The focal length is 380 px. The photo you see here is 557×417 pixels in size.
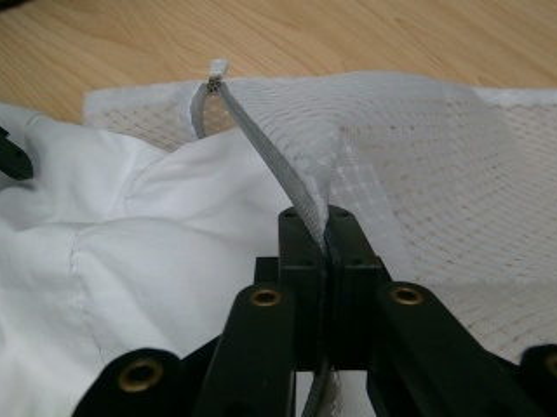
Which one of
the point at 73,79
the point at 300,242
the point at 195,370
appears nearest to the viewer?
the point at 195,370

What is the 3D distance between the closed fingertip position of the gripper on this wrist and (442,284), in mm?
130

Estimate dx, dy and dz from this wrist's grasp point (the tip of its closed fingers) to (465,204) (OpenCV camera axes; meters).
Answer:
(0.103, -0.009, 0.114)

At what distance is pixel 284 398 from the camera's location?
4.8 cm

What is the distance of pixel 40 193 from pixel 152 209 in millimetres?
59

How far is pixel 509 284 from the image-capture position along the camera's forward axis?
210 millimetres

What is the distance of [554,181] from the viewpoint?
9.34 inches

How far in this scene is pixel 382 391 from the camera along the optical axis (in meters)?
0.069

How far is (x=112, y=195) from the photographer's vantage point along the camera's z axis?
0.205 metres

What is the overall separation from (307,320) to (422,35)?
26.6cm

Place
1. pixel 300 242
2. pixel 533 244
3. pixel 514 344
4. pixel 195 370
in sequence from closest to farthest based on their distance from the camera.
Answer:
pixel 195 370 → pixel 300 242 → pixel 514 344 → pixel 533 244

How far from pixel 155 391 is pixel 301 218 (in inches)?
2.38

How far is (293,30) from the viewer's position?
0.902 ft

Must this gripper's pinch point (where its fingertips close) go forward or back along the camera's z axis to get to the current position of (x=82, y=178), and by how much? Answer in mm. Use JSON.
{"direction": "forward", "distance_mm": 93}

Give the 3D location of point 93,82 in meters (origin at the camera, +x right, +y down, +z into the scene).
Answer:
(-0.124, -0.084, 0.252)

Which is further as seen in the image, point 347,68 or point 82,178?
point 347,68

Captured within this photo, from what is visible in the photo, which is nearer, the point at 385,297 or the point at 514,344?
the point at 385,297

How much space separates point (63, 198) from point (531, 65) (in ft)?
1.034

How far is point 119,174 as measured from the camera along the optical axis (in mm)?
210

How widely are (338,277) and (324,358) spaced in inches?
0.76

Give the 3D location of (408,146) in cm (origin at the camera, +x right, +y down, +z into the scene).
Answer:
(7.5, -3.6, 21.7)

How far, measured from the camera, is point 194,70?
0.258m

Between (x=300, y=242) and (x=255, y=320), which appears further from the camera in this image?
(x=300, y=242)

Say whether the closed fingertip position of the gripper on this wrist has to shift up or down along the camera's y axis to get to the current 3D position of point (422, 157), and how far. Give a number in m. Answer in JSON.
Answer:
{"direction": "up", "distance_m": 0.037}

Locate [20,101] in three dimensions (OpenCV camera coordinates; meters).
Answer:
(-0.168, -0.069, 0.245)

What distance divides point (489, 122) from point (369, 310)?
0.222 m

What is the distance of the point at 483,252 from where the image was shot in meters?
0.216
